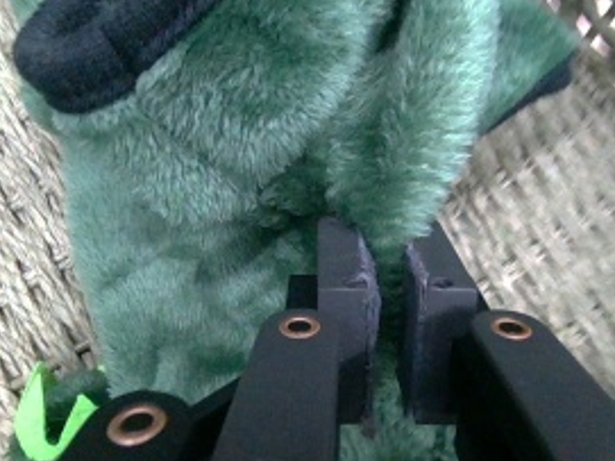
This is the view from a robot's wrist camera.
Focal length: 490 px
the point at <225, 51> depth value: 4 in.
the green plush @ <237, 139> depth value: 4 in.
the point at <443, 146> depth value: 3 in.
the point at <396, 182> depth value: 4 in.
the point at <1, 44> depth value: 7 in.
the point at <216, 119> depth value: 4 in.
